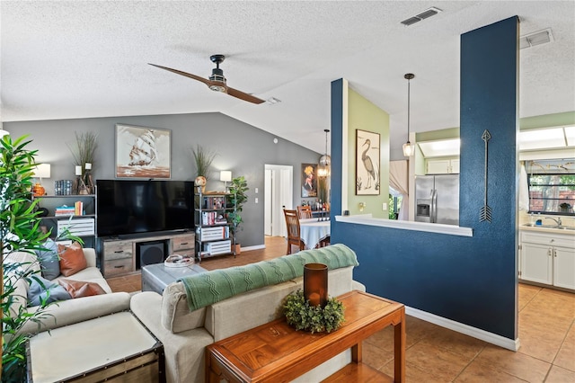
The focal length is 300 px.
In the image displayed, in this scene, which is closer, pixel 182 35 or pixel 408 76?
pixel 182 35

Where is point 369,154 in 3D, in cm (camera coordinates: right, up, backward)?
(120, 55, -442)

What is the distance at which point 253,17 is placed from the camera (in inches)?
91.3

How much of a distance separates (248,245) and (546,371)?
5.39 meters

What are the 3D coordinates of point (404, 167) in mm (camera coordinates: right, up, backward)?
(2421, 492, -6227)

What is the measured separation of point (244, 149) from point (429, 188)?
3.85 meters

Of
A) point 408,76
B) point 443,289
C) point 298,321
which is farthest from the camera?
point 408,76

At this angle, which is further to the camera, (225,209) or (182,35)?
(225,209)

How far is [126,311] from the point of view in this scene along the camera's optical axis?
2.27 m

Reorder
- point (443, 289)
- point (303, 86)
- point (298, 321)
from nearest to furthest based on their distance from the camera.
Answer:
point (298, 321) < point (443, 289) < point (303, 86)

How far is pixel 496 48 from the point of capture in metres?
2.68

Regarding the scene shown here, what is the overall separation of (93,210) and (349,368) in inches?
181

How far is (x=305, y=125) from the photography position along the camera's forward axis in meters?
6.37

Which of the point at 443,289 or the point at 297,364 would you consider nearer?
the point at 297,364

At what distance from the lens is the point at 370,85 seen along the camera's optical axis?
412cm

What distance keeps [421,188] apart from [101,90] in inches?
207

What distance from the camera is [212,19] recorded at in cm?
229

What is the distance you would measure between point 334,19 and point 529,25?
1.74 m

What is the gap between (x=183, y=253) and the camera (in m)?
5.41

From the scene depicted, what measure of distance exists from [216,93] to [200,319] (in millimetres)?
3646

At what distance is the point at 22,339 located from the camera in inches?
56.1

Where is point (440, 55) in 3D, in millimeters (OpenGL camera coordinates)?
(1664, 1478, -3275)

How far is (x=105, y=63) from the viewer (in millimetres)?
2836
